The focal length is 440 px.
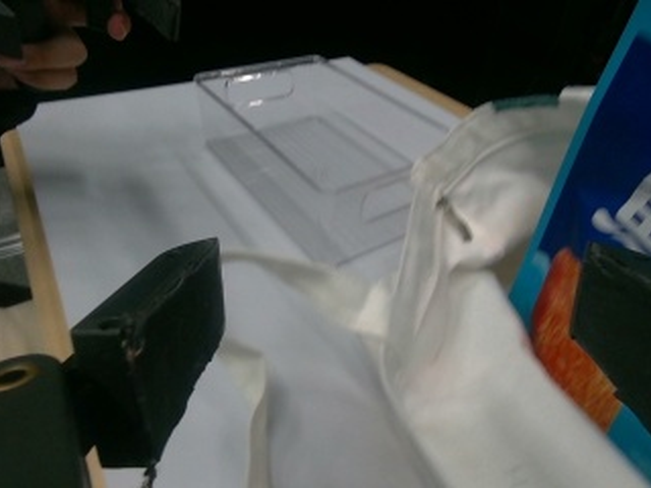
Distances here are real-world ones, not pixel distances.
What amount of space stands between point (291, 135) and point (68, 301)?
12.22 inches

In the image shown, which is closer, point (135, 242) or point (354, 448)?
point (354, 448)

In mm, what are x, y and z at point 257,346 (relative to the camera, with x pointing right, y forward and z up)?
(-46, 303, -70)

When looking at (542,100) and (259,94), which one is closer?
(542,100)

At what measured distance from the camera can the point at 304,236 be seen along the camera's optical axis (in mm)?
393

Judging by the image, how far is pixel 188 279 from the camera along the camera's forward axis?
0.254ft

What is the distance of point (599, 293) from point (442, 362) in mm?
168

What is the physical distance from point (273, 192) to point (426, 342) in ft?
0.79

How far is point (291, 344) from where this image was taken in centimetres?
30.4

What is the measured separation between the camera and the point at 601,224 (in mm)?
203

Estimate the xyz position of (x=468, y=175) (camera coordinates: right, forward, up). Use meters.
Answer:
(0.096, 0.289, 0.046)

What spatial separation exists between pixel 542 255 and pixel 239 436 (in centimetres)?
20.2

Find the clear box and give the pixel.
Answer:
(316,143)

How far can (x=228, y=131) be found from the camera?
0.45 meters

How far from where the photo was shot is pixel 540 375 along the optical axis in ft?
0.66

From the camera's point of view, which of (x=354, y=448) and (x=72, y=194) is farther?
(x=72, y=194)

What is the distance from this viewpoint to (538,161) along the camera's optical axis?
0.956 ft

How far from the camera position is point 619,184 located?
0.634 feet
